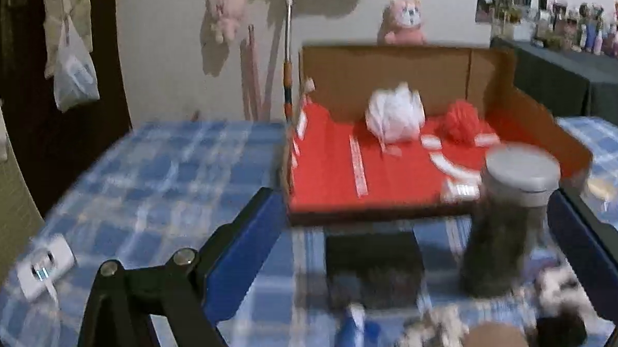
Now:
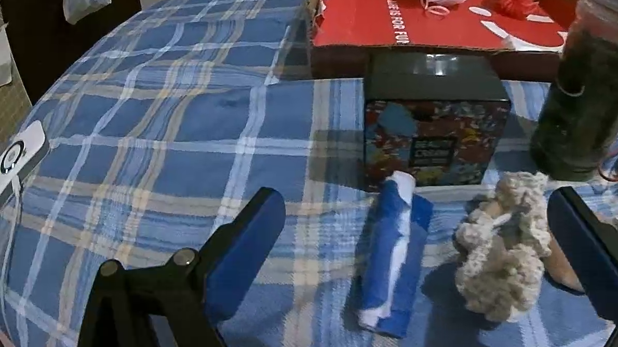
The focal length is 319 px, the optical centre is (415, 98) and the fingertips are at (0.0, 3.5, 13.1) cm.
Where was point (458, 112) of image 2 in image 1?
[388, 274]
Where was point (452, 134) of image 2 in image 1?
[386, 284]
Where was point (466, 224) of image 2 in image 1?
[402, 337]
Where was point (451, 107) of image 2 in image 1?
[382, 271]
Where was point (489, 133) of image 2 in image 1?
[413, 283]
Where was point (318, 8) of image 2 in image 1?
[290, 162]
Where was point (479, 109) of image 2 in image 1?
[402, 272]
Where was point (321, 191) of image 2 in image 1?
[304, 316]
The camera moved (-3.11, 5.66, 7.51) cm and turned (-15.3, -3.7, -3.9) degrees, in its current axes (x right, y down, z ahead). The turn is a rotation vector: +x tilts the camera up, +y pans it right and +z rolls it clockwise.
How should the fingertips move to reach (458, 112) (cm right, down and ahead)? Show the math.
Same point in image 1: (388, 274)
Lens distortion: too large to triangulate
Estimated depth ≈ 14.2 cm
Right of the camera = (x − centre x) × depth / focal length = (458 − 415) × 14.2 / 319 = 1.9 cm
Down from the camera = (y − centre y) × depth / focal length = (112 − 98) × 14.2 / 319 = 0.6 cm
From the fingertips = (right, down, depth) − fingertips = (1.9, 0.6, 14.2) − (0.0, 3.5, 13.1) = (1.9, -2.9, 1.1) cm
Between the fingers? no
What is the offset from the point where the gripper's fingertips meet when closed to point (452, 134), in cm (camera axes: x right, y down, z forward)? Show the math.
Same point in image 1: (386, 284)
Lens distortion: too large to triangulate
Estimated depth ≈ 15.0 cm
Right of the camera = (x − centre x) × depth / focal length = (452 − 415) × 15.0 / 319 = 1.7 cm
Down from the camera = (y − centre y) × depth / focal length = (134 − 98) × 15.0 / 319 = 1.7 cm
From the fingertips = (right, down, depth) − fingertips = (1.7, 1.7, 15.0) − (0.0, 3.5, 13.1) = (1.7, -1.8, 1.9) cm
Between the fingers? no
